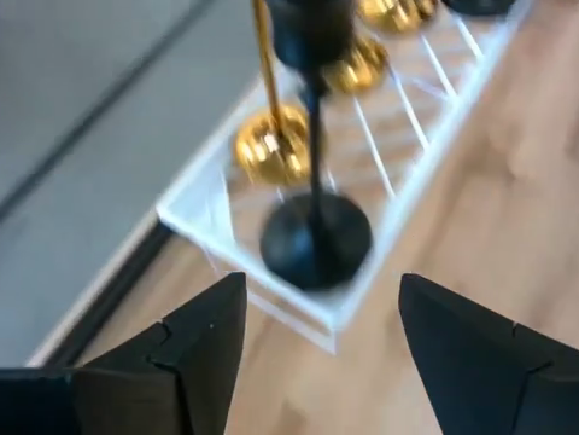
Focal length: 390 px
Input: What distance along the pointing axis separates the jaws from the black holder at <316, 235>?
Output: About 0.132 m along the axis.
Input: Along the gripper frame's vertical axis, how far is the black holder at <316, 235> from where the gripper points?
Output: The gripper should go 0.037 m down.
